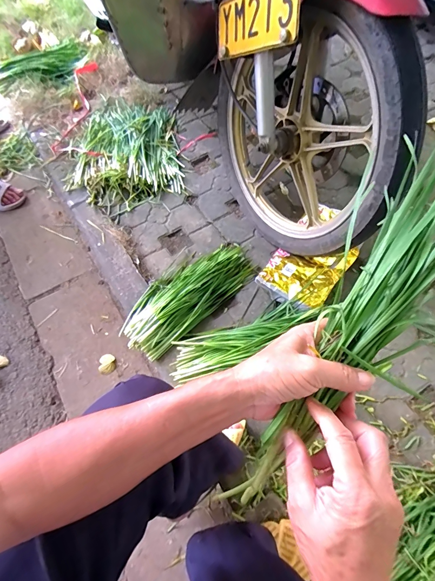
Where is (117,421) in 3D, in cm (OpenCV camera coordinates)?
(-8.6, 11.1, 26.6)

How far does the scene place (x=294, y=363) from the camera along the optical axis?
246 mm

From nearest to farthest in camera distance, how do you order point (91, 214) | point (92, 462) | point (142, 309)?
1. point (92, 462)
2. point (142, 309)
3. point (91, 214)

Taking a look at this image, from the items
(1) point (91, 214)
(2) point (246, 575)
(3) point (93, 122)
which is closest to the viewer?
(2) point (246, 575)

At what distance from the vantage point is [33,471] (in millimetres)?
249

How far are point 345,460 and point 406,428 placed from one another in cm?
58.3

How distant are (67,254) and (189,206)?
0.437 m

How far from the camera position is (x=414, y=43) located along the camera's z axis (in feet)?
1.505

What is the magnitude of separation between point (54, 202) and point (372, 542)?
4.166ft

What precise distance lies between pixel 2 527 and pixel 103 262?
0.771 metres

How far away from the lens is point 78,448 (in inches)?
10.02

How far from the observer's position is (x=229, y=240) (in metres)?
0.942

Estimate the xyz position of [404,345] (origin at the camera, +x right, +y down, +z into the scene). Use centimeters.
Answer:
(44.3, 13.0, 73.5)

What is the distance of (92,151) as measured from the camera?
1083 mm

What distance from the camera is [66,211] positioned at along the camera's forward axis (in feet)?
3.694

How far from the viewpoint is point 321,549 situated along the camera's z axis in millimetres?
204

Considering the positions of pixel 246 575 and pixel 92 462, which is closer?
pixel 92 462

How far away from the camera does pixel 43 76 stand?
4.226 feet

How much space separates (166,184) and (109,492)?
3.107 ft

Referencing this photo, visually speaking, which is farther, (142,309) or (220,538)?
(142,309)

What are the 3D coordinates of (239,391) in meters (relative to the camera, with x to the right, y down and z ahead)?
(0.018, 0.081, 0.251)

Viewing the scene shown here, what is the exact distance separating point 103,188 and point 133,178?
0.111 metres

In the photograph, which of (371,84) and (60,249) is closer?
(371,84)
